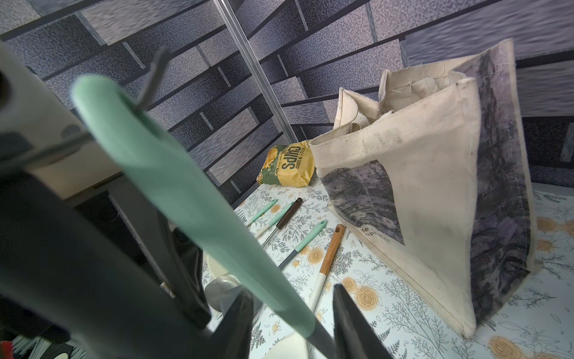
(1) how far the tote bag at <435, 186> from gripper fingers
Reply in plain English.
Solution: Close to 22.2 centimetres.
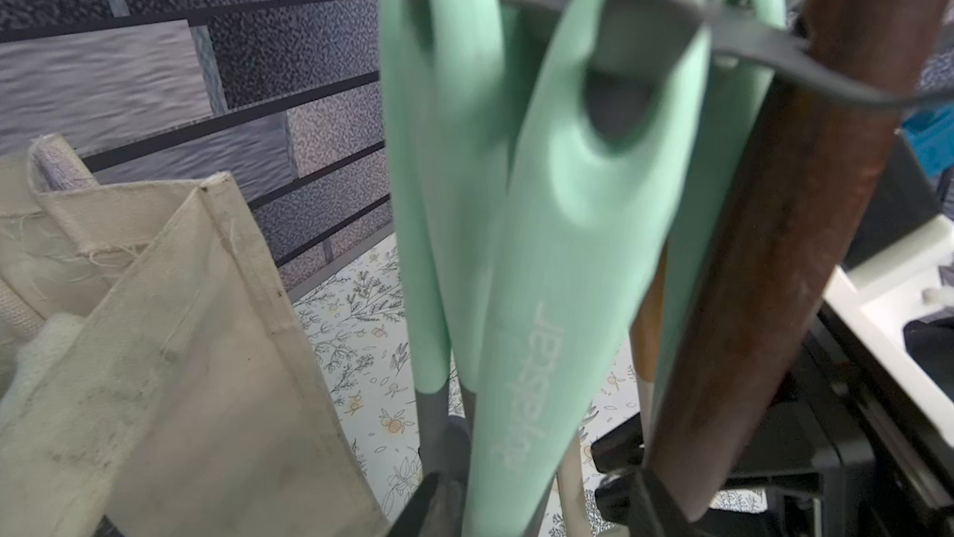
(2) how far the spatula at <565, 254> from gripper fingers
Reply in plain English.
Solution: Close to 6.6 centimetres.
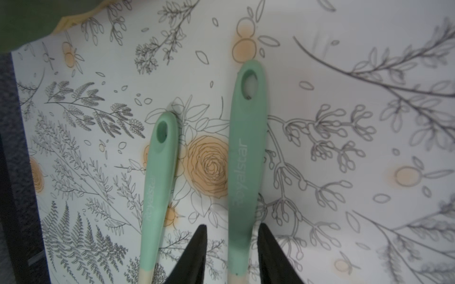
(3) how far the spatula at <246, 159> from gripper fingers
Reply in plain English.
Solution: Close to 4.3 centimetres.
